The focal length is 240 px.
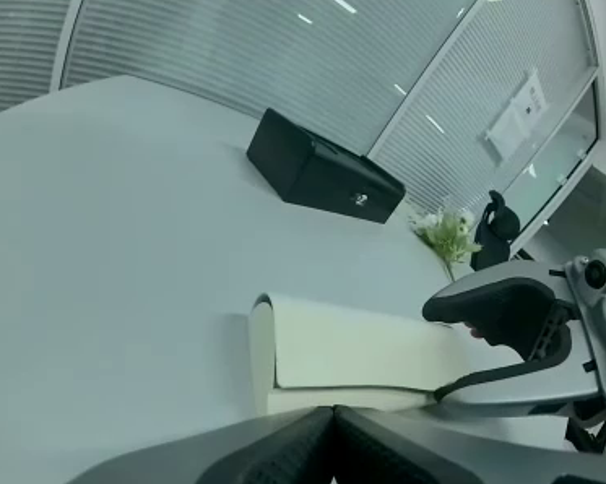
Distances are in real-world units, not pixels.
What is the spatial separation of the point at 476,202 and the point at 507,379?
5.639ft

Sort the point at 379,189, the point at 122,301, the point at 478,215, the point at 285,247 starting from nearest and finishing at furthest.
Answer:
the point at 122,301 < the point at 285,247 < the point at 379,189 < the point at 478,215

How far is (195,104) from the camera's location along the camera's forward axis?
0.600 m

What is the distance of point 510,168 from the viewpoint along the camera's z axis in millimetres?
1303

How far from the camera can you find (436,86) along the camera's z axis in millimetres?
895

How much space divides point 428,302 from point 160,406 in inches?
7.19

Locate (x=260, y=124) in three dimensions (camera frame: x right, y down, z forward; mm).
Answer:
(-66, -179, 369)

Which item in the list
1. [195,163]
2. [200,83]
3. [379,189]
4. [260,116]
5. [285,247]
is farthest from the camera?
[260,116]

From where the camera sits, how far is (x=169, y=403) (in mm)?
87

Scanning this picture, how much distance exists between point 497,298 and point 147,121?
0.505 metres

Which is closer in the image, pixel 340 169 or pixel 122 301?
pixel 122 301

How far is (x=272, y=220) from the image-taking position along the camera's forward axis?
0.264 meters

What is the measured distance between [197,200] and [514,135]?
5.686ft

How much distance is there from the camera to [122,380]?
86 millimetres

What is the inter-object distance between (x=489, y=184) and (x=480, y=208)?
7.71 inches

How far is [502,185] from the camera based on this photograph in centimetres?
139.0

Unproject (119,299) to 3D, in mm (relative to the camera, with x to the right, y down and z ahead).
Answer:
(-100, 27, 117)

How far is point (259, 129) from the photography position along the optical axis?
1.217ft

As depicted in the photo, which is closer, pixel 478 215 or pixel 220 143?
pixel 220 143

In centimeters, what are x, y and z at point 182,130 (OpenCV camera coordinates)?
(-19.5, -18.3, 38.1)

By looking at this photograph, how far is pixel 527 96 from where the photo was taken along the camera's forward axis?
98.3 centimetres

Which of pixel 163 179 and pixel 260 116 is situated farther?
pixel 260 116

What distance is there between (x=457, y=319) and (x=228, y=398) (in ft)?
0.569
